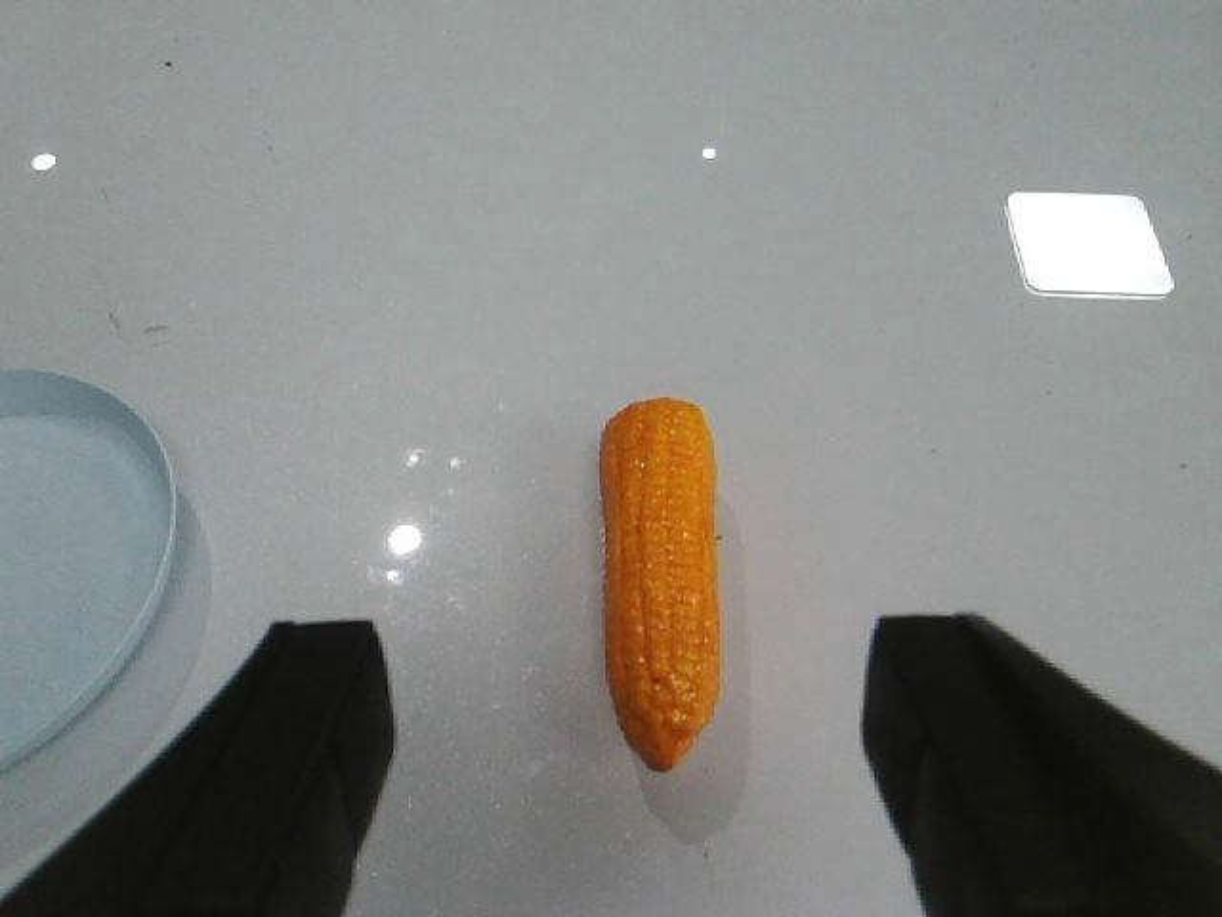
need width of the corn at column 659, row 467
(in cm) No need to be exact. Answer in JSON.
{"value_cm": 4}
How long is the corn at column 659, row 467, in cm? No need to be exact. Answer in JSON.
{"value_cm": 13}
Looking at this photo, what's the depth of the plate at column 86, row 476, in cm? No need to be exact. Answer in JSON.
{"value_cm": 39}
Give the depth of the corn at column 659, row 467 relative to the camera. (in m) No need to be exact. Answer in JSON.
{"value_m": 0.34}
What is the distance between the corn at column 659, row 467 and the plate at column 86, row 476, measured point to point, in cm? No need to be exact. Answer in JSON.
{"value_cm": 24}
